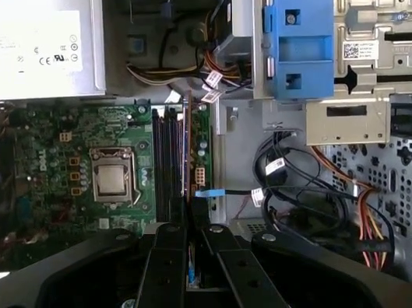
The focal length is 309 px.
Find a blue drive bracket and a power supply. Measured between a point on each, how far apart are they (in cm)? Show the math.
Blue drive bracket: pixel (300, 37), depth ≈ 20.7 cm
Power supply: pixel (16, 43), depth ≈ 22.0 cm
Gap in the image plane ≈ 19.8 cm
Depth gap = 22.0 − 20.7 = 1.3 cm
Straight-line distance = √(gap in the image plane² + depth gap²) = √(19.8² + 1.3²) = 19.8 cm
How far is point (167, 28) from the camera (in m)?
0.37
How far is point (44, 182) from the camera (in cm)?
37.5
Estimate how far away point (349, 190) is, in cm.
34.3
